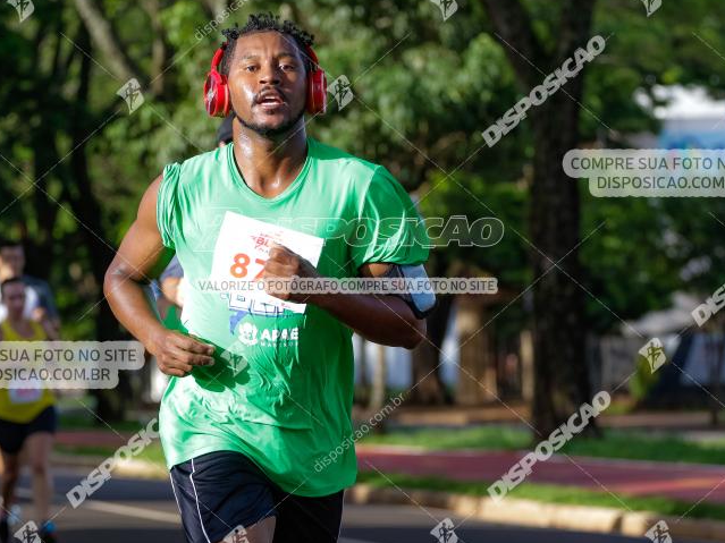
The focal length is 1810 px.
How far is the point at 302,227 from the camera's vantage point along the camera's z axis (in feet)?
15.3

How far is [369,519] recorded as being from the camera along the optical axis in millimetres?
14343

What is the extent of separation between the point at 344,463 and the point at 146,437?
6.43 meters

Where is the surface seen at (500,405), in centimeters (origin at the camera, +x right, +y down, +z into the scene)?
(313, 303, 4101)

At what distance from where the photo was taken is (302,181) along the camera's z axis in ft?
15.5

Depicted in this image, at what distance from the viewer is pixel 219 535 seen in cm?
446

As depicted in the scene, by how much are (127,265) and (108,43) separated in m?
18.7

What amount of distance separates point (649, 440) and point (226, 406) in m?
17.9

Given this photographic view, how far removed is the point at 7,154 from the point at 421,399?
18.4m

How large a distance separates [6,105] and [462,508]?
45.1ft

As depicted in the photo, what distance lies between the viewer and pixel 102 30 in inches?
914

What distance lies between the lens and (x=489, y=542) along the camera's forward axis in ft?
40.4

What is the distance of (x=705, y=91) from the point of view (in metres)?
39.1

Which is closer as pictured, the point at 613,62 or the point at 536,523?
the point at 536,523

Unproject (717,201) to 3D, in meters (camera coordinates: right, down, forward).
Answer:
(5.88, -1.17, 30.06)

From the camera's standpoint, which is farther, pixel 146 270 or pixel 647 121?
pixel 647 121

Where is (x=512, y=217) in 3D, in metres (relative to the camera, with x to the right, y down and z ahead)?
(2.91, -1.06, 35.25)

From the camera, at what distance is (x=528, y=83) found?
20246mm

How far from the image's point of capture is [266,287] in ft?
14.5

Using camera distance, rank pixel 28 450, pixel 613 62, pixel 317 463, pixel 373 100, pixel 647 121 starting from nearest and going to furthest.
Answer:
pixel 317 463 < pixel 28 450 < pixel 373 100 < pixel 613 62 < pixel 647 121

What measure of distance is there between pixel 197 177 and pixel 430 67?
20166mm

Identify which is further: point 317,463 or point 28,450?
point 28,450

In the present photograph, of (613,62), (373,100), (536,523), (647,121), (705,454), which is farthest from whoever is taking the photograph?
(647,121)
